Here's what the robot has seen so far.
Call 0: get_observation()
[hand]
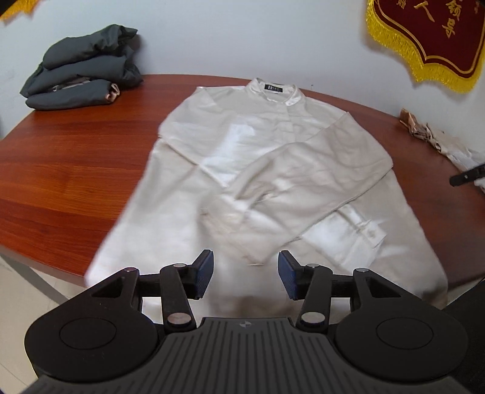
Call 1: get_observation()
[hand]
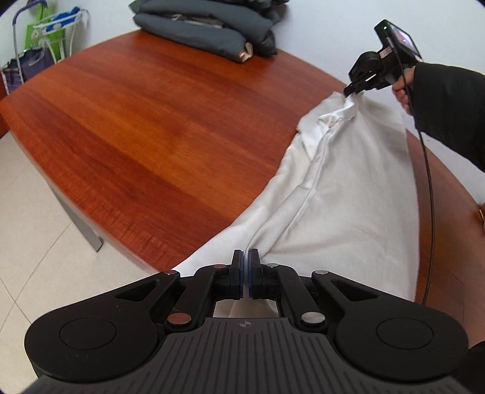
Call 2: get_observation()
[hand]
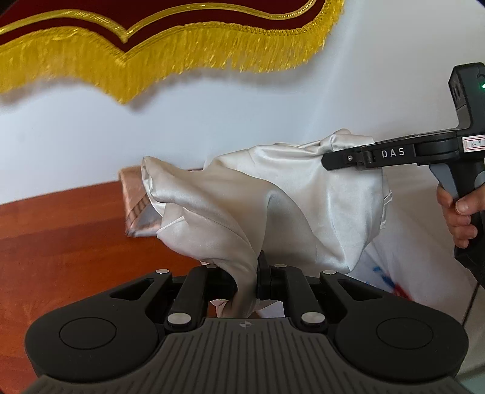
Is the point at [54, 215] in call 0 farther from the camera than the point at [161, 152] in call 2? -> no
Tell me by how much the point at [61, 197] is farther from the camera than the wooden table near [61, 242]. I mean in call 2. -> 5.8cm
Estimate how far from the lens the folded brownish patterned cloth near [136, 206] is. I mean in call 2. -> 35.5cm
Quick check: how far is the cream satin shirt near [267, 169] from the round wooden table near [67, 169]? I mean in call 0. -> 36.3cm
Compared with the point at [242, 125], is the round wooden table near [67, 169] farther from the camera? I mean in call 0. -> no
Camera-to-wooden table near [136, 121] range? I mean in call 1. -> 28.0cm
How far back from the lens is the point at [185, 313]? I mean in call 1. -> 6.5cm
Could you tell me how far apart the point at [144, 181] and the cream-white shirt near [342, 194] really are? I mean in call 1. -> 25.1cm
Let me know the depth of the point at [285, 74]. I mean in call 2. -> 43.4cm
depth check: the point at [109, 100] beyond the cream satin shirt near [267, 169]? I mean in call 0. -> yes
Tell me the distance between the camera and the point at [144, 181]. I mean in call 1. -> 23.4cm
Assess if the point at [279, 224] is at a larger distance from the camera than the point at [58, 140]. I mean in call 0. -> no
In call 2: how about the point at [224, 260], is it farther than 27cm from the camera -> no
